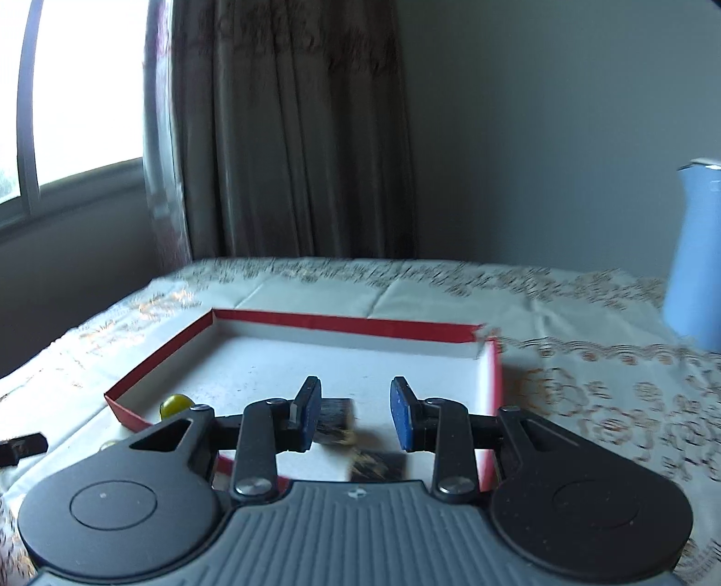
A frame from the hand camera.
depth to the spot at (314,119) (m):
0.890
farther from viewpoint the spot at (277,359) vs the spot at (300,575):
spot at (277,359)
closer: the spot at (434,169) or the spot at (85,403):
spot at (85,403)
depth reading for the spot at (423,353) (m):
0.330
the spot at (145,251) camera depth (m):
0.829
